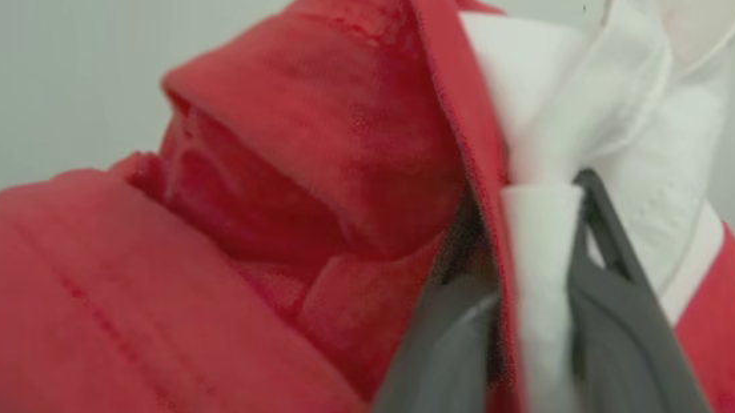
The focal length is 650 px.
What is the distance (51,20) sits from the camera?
521 millimetres

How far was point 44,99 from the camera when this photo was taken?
54.7 cm

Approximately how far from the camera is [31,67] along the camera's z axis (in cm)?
53.2

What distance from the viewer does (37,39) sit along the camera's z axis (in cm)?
52.5

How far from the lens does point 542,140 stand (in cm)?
8.8

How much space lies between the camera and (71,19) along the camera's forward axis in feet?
1.717

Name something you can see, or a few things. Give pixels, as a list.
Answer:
- pinched fabric (265, 267)
